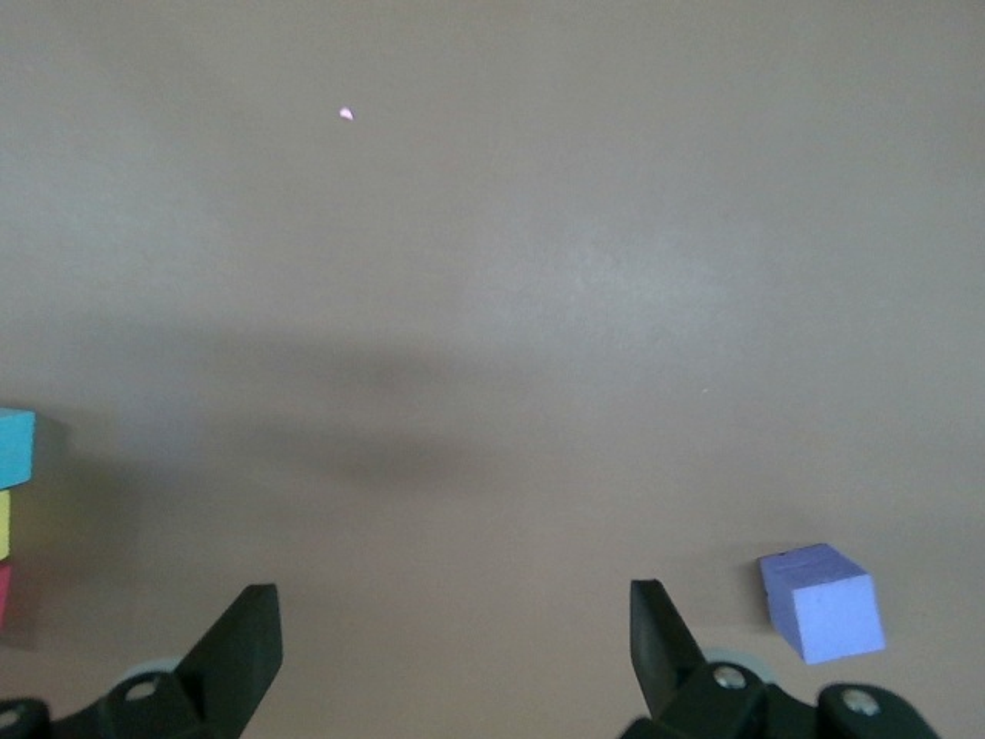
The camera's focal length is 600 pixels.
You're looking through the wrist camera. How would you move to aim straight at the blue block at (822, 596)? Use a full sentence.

Depth aside, aligning with the blue block at (822, 596) needs a move of 248mm to the right and 131mm down.

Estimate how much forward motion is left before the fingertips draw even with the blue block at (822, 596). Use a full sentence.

Looking down the gripper's axis, the fingertips are behind the blue block at (822, 596) by 245mm.

